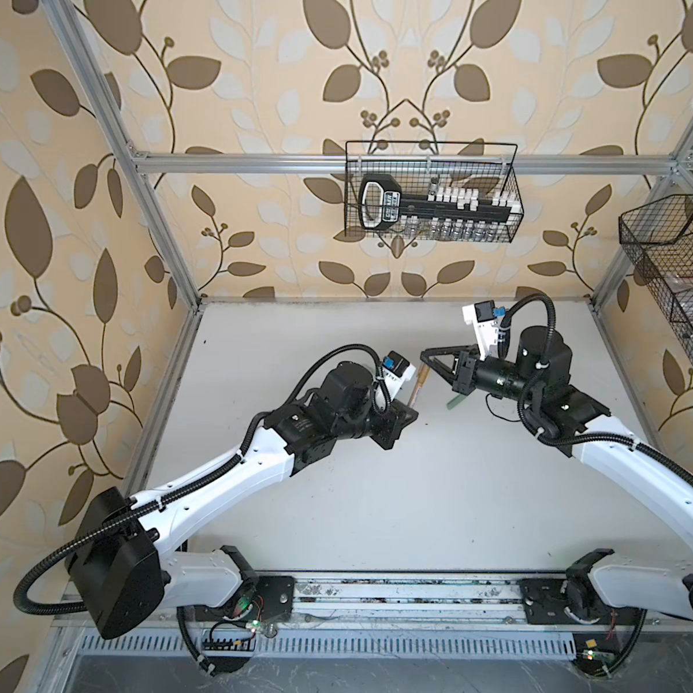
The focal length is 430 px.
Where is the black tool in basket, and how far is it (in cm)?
(382, 207), 85.4 cm
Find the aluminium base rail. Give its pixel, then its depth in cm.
(357, 615), 73.8 cm
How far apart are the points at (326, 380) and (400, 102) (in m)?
0.607
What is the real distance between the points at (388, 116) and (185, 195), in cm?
51.0
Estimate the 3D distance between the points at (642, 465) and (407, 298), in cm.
83.4
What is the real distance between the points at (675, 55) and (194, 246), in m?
1.126
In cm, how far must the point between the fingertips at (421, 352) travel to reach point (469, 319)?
10.8
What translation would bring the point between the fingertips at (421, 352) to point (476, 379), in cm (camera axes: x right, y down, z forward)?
7.7, 4.0, -6.8
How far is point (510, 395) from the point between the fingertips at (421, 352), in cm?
16.5
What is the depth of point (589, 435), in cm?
54.3
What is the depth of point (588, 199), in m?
1.015
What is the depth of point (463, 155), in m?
0.935
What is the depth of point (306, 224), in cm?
106.5
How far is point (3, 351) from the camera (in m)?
0.636
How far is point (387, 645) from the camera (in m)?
0.714
